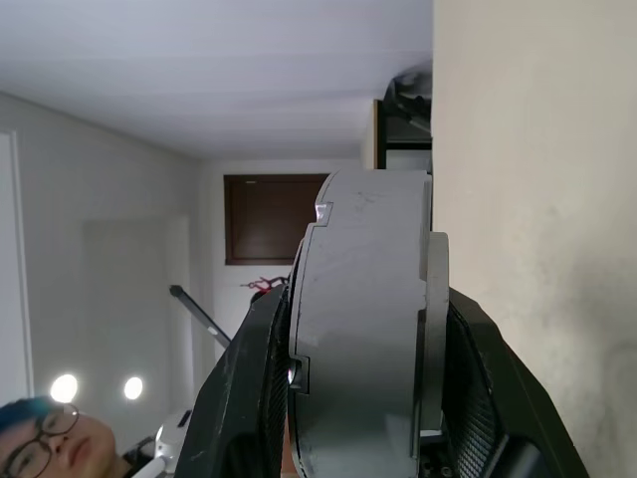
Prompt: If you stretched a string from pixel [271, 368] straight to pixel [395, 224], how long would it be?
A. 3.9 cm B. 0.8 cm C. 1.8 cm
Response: A

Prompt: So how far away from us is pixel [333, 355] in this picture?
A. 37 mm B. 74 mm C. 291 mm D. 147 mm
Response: B

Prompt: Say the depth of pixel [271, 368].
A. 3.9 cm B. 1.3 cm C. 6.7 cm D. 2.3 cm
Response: C

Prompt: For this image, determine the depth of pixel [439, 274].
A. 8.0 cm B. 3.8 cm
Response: A

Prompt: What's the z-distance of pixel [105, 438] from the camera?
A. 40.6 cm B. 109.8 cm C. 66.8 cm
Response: C

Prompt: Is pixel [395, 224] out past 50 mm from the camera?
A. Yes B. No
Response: A

